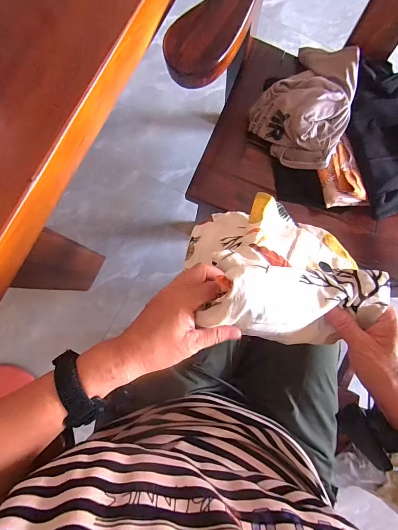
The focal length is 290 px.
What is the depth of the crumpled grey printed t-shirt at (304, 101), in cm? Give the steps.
Edges: (304, 47), (304, 169)
Actual size ≈ 25.1 cm
Size in the image = 169 − 47 = 122 px
Distance = focal length × actual size ÷ size in the image = 290 × 25.1 ÷ 122 = 59.7 cm
